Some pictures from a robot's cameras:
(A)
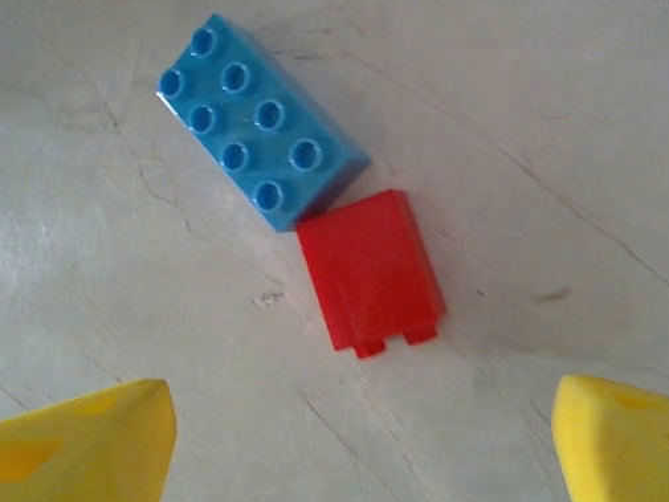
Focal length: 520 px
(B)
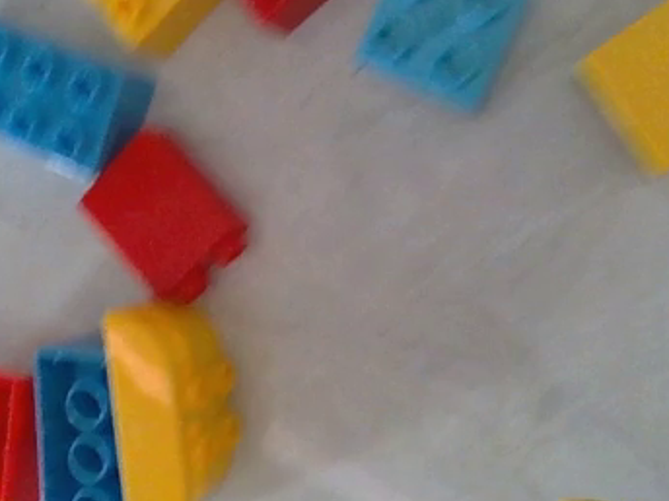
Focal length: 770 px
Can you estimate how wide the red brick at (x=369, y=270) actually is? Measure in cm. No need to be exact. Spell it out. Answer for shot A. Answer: three centimetres
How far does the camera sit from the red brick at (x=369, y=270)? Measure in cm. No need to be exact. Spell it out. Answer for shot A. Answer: fourteen centimetres
